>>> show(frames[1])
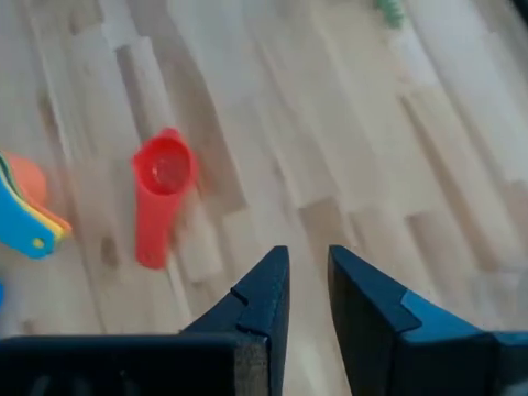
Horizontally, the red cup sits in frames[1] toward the left.
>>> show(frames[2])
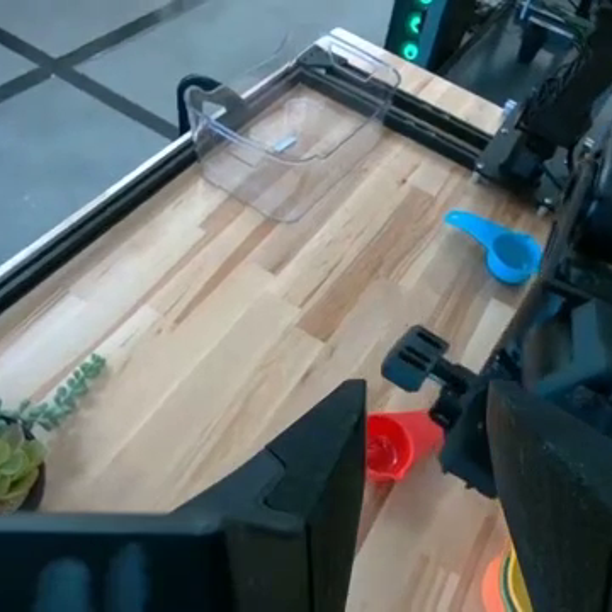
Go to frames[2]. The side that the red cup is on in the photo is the right.
